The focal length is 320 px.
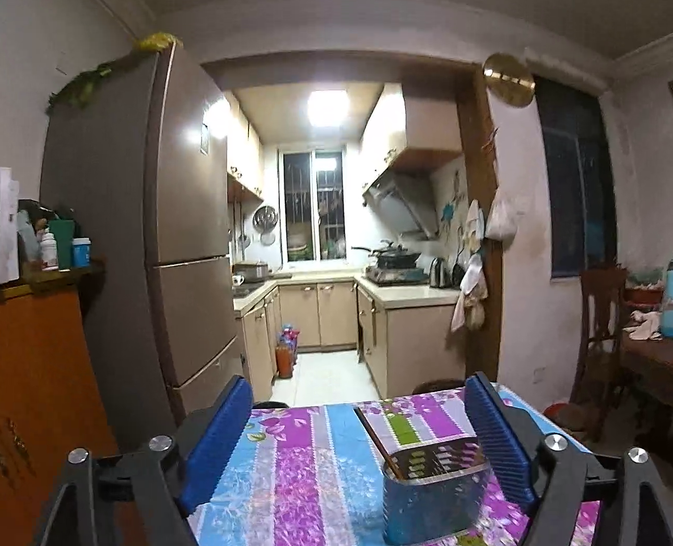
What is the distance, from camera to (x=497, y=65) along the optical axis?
136.5 centimetres

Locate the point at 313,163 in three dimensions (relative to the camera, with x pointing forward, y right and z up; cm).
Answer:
(362.2, -27.9, 128.4)

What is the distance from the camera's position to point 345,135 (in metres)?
3.364

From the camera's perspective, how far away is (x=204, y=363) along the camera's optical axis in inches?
38.08

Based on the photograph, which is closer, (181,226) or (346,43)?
(181,226)

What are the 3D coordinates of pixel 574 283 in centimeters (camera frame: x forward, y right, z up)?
(154.4, 141.5, -4.9)

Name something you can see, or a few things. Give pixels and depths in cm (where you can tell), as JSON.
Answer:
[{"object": "striped floral tablecloth", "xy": [305, 480], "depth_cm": 47.0}, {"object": "brown chopstick", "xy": [377, 442]}, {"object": "wooden chair", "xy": [600, 340], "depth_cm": 148.7}, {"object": "perforated metal utensil holder", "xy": [434, 496], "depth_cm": 29.4}]

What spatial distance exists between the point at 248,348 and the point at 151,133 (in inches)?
52.51

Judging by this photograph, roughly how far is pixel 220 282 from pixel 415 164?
154.3 centimetres

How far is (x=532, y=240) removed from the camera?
4.874 feet

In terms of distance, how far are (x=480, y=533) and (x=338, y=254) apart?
11.491ft

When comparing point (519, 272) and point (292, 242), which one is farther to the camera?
point (292, 242)

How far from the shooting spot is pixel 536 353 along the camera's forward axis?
60.81 inches

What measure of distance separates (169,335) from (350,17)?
171.7 centimetres

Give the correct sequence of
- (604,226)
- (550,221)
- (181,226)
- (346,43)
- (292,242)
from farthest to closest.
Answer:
1. (292,242)
2. (604,226)
3. (550,221)
4. (346,43)
5. (181,226)

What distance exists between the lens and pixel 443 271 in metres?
2.048

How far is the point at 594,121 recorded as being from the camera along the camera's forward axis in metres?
1.570

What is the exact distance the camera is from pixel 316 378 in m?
2.634
